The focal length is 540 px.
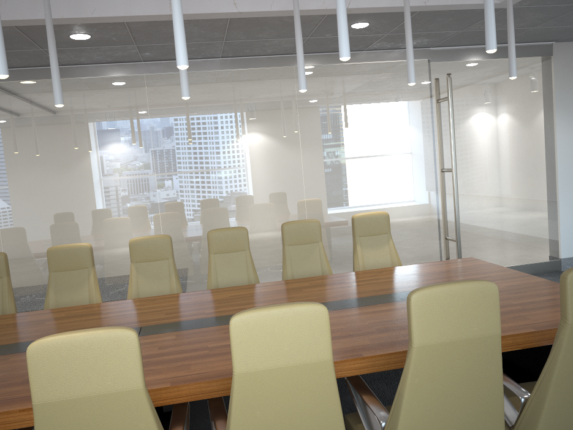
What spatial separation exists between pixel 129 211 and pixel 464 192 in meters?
4.83

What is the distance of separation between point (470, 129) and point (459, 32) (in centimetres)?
164

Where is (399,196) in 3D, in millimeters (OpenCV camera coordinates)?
(1649, -267, 7880)

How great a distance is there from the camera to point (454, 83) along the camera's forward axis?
312 inches

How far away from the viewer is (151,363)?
327 centimetres

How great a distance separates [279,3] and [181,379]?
3746 mm

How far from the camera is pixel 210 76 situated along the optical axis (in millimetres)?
7305

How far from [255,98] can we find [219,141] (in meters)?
0.77

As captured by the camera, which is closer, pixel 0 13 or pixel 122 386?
pixel 122 386

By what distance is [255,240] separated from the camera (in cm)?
757

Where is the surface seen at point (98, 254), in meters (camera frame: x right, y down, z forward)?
(-2.48, 0.53, 7.24)

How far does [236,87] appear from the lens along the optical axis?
7.37 metres

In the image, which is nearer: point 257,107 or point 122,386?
point 122,386

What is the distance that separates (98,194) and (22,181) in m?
0.94

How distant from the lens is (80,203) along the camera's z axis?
23.5 feet

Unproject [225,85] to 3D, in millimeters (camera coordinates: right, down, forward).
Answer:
(-825, -1743, 7345)

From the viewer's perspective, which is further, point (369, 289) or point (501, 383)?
point (369, 289)

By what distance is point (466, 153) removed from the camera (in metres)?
8.04

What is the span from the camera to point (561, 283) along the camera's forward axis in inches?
102

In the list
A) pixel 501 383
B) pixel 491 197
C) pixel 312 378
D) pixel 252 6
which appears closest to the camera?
pixel 312 378

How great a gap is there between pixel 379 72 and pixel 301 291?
13.6 feet

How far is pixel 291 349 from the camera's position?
2.33 metres

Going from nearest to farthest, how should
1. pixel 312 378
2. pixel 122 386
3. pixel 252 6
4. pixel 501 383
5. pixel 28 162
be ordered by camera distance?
1. pixel 122 386
2. pixel 312 378
3. pixel 501 383
4. pixel 252 6
5. pixel 28 162
